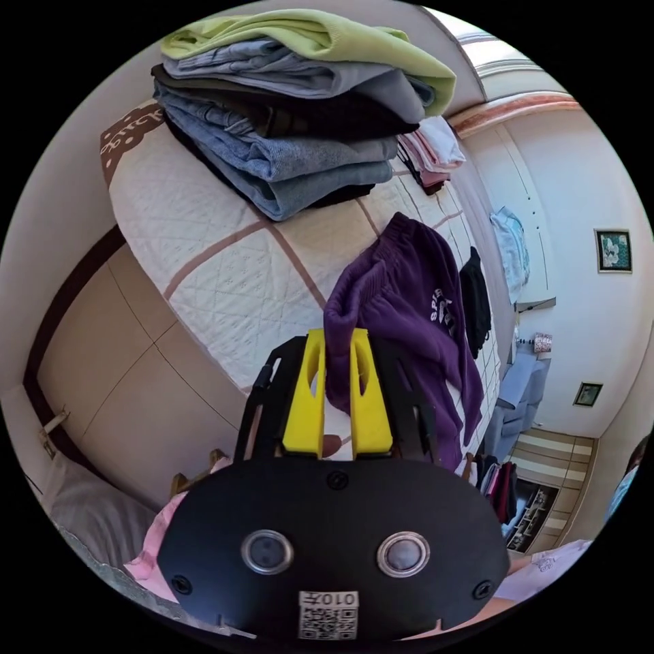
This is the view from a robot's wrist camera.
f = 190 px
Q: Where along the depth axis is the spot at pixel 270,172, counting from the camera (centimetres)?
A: 11.4
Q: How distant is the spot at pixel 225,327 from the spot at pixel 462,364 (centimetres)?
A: 53.9
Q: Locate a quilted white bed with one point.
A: 225,259
